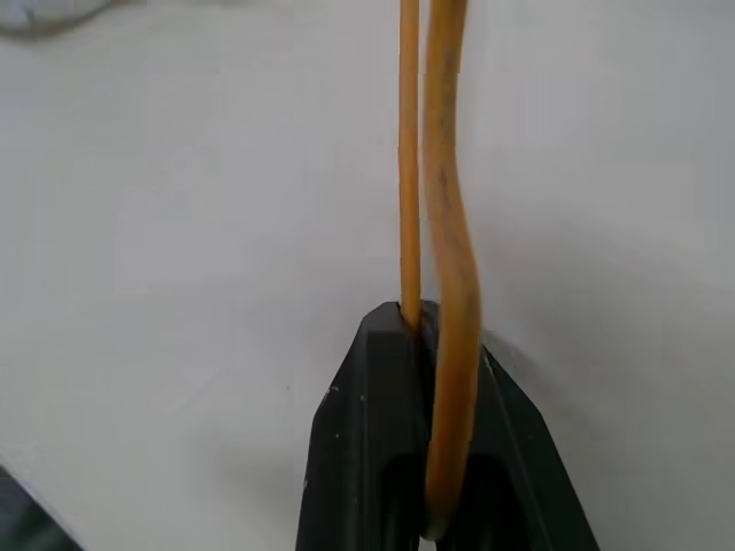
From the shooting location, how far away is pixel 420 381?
7.1 cm

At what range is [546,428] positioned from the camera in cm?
6.4

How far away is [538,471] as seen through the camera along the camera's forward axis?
0.190ft

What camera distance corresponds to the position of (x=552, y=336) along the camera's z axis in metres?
0.089

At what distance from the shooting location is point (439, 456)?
0.059 meters

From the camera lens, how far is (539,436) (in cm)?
6.2

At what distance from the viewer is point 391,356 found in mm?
71

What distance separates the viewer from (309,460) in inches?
2.37
